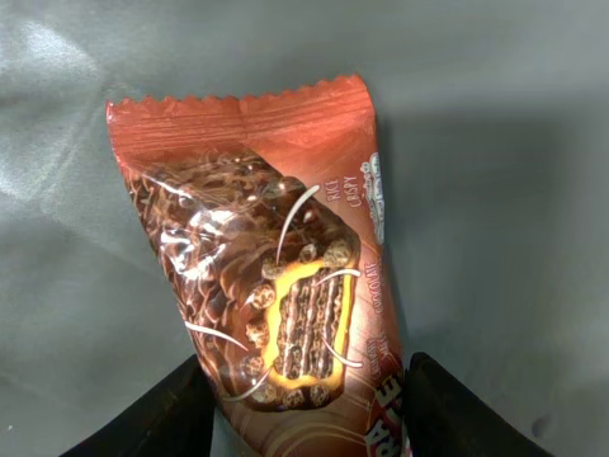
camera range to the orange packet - 7.4 centimeters.
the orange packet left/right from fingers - 0.9 centimeters to the left.
